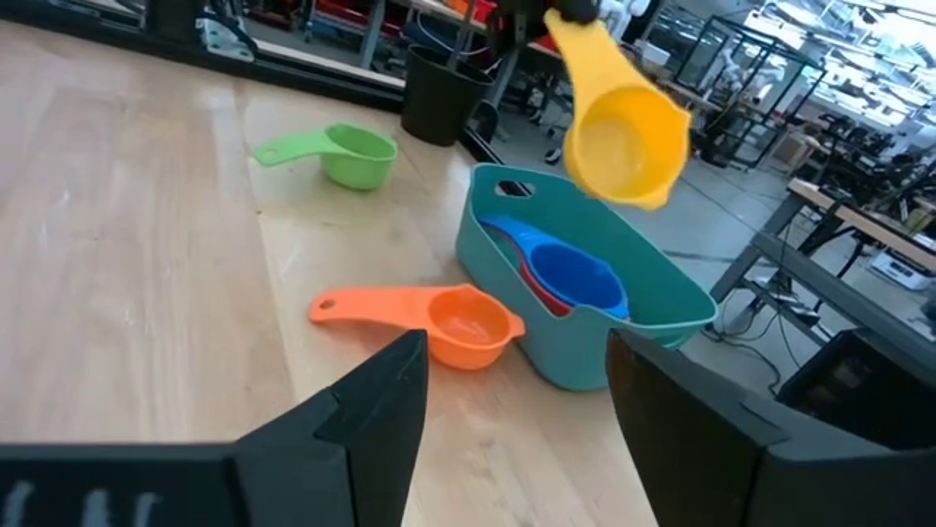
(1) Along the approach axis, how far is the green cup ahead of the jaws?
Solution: ~33.0 cm
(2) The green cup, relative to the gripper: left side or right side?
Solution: left
